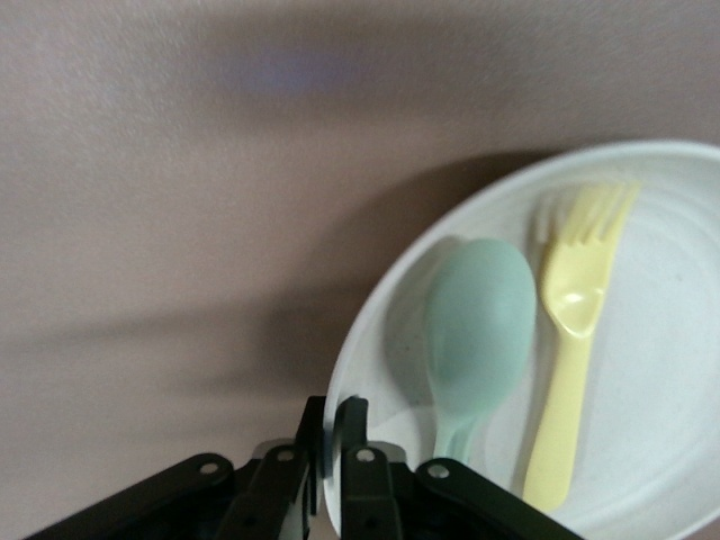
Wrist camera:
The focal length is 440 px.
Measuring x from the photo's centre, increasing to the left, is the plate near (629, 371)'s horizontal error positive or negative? negative
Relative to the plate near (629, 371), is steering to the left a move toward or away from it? away from
